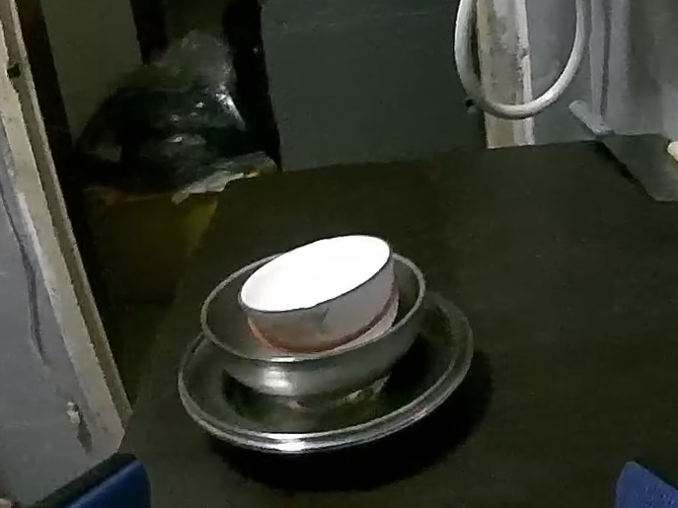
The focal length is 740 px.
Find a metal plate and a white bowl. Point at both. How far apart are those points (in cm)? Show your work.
Metal plate: pixel (442, 354), depth ≈ 40.1 cm
White bowl: pixel (321, 286), depth ≈ 38.1 cm
Offset across the image ≈ 7.4 cm
Depth offset = 40.1 − 38.1 = 2.0 cm
Total distance = √(offset across the image² + depth offset²) = √(7.4² + 2.0²) = 7.7 cm
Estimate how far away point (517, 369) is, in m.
0.426
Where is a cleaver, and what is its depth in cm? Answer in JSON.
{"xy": [669, 174], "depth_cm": 65.7}
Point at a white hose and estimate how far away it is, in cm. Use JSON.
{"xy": [465, 17], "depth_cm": 82.0}
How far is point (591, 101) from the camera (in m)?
0.971
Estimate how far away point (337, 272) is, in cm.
39.0
